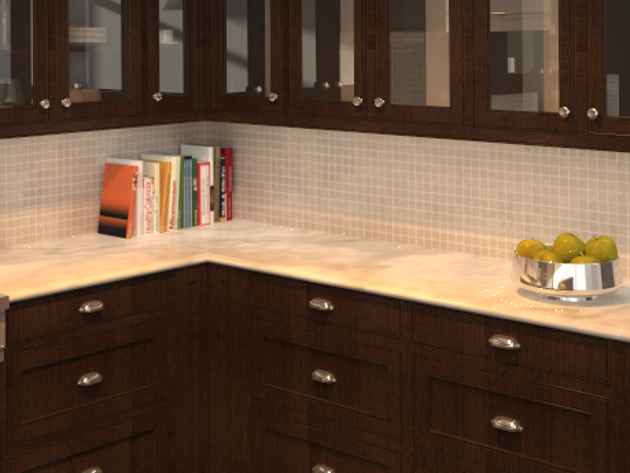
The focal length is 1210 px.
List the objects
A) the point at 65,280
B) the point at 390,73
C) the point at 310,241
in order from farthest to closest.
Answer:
the point at 310,241 > the point at 390,73 > the point at 65,280

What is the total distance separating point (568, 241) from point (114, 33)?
1737 millimetres

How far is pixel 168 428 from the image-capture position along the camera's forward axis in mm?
4301

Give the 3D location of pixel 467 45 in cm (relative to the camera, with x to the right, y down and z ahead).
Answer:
(49, -61, 390)

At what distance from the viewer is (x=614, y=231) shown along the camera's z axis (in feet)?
13.2

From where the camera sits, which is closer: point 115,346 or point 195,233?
point 115,346

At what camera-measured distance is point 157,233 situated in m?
4.71

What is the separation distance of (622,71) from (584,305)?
26.7 inches

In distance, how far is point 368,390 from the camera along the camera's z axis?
13.1ft

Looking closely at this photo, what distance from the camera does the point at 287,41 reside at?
4377 mm

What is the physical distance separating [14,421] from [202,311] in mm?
830

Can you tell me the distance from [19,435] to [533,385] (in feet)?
5.03

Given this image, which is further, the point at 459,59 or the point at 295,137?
the point at 295,137

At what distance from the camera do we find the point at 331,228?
4.76 m

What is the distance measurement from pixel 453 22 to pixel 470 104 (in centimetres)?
27

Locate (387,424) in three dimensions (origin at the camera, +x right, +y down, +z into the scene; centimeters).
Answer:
(22, 57, 394)

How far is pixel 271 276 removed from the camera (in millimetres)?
4175

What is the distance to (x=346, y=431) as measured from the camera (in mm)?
4052

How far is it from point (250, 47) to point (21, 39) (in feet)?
3.01

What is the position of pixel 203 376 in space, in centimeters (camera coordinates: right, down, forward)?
(-39, 48, 440)

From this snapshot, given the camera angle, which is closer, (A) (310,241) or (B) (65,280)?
(B) (65,280)

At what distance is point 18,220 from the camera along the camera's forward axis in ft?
14.5

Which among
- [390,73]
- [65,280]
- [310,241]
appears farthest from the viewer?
[310,241]
